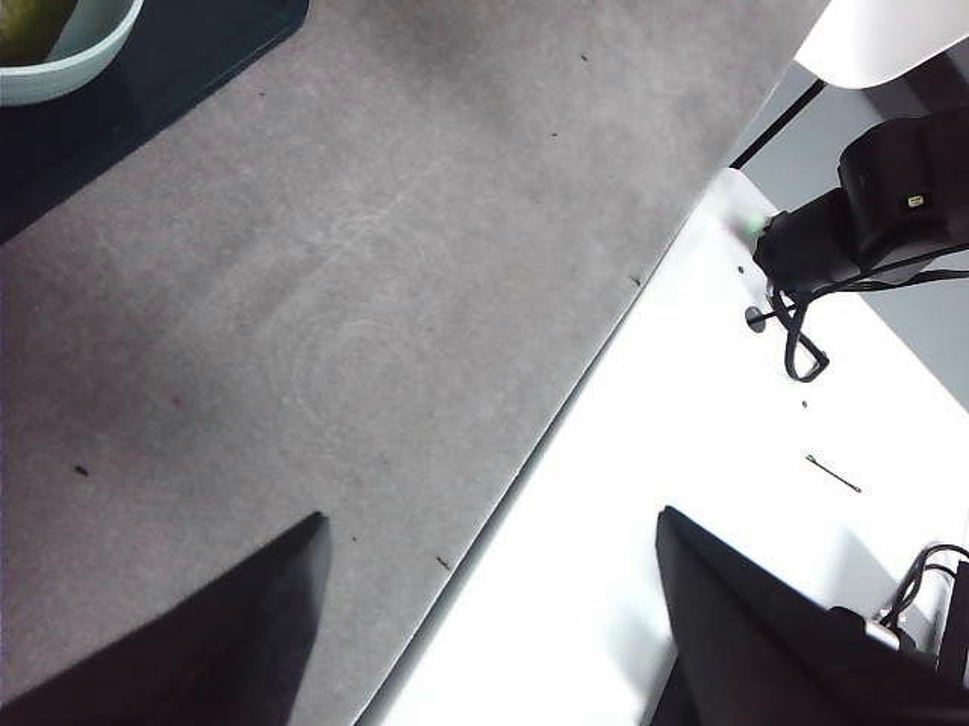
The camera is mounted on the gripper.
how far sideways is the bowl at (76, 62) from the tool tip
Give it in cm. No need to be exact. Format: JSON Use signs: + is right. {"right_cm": -16}
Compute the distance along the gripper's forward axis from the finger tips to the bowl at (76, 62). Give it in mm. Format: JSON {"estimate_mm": 176}
